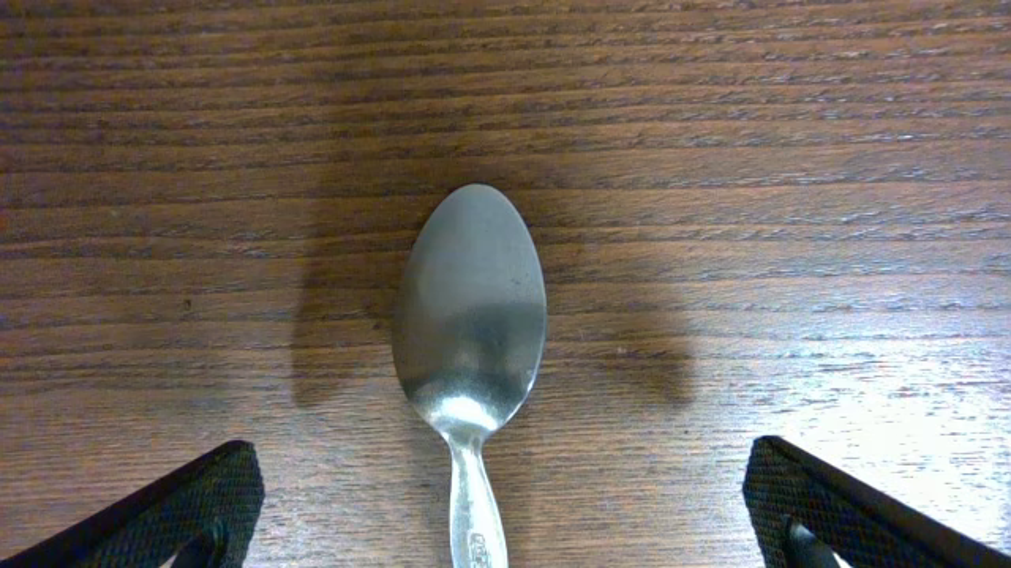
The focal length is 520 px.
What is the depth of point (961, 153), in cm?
9.6
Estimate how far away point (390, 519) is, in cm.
11.7
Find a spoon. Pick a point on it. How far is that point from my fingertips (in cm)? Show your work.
Where the fingertips would meet: pixel (502, 466), depth ~ 9.5 cm
Spoon: pixel (471, 305), depth ~ 9.2 cm
Ahead = object depth - fingertip depth = 9.2 - 9.5 = -0.3 cm
Right of the fingertips ~ -0.5 cm
Down from the fingertips ~ -3.0 cm
Straight-line distance = sqrt(ahead**2 + right**2 + down**2) = sqrt((-0.3)**2 + (-0.5)**2 + (-3.0)**2) = 3.1 cm
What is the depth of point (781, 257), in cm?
10.0
